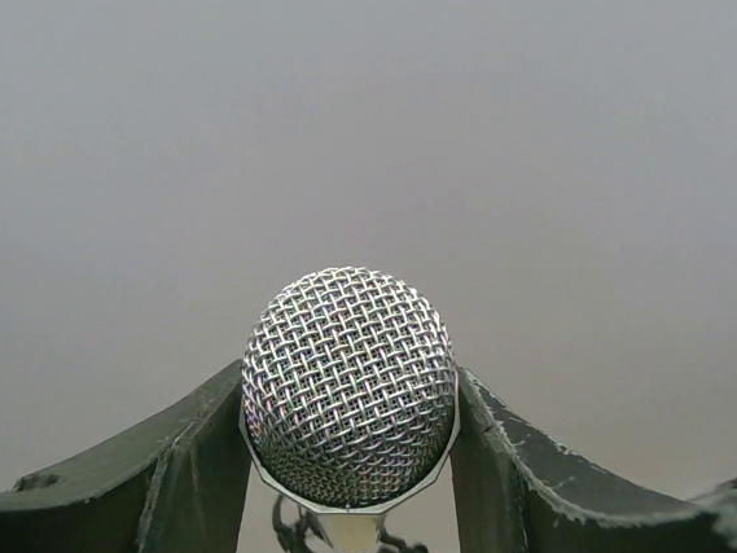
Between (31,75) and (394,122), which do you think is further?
(394,122)

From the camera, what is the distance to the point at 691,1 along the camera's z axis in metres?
0.543

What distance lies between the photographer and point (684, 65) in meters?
0.568

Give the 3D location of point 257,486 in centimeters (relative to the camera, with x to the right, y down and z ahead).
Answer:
(-13.1, 24.7, 65.4)

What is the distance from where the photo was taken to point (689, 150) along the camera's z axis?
2.016 feet

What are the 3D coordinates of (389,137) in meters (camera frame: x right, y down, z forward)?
(0.020, -0.130, 0.526)

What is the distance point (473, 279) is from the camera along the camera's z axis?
61.0cm

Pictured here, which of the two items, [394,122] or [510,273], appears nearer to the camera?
[394,122]

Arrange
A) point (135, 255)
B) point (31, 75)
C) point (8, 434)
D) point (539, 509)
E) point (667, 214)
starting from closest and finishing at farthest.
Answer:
1. point (539, 509)
2. point (31, 75)
3. point (135, 255)
4. point (8, 434)
5. point (667, 214)

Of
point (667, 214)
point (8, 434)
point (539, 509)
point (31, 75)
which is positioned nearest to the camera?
point (539, 509)

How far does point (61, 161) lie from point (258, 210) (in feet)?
0.548

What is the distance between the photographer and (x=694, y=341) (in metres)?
0.749

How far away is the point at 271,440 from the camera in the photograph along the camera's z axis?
10.9 cm

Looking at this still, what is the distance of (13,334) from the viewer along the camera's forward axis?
520mm

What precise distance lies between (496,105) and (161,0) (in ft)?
1.005

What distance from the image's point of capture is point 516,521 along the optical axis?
0.073 meters

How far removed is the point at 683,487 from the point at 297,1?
919 mm

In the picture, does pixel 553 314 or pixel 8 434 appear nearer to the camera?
pixel 8 434

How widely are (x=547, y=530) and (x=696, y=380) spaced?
86.3 centimetres

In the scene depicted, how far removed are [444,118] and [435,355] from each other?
45.3cm

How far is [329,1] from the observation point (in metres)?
0.468

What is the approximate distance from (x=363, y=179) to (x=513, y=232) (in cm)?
17.9

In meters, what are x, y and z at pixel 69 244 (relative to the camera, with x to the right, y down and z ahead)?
(-0.266, -0.029, 0.500)
